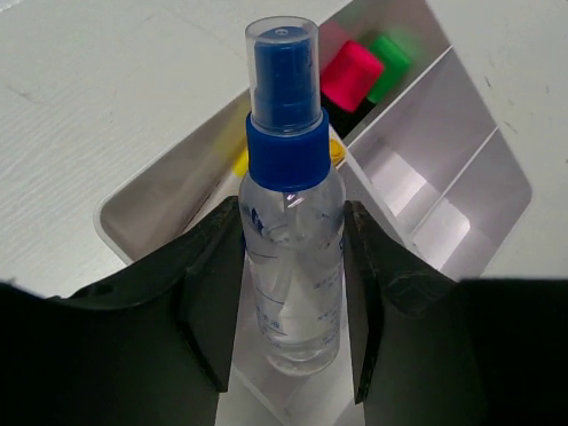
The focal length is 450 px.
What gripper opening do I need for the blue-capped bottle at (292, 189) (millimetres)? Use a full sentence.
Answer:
The width of the blue-capped bottle at (292, 189) is 31 millimetres.
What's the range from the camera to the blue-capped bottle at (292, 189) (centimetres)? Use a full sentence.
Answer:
The distance from the camera to the blue-capped bottle at (292, 189) is 12.0 centimetres.
